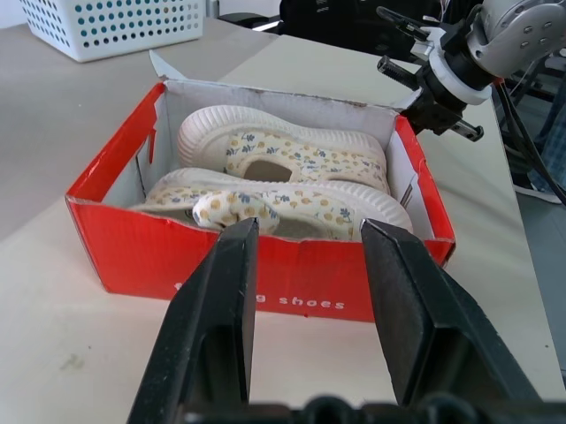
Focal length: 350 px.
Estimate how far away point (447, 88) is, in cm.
28.3
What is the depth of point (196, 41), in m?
0.585
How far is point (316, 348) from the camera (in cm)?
19.4
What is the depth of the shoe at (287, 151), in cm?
26.2
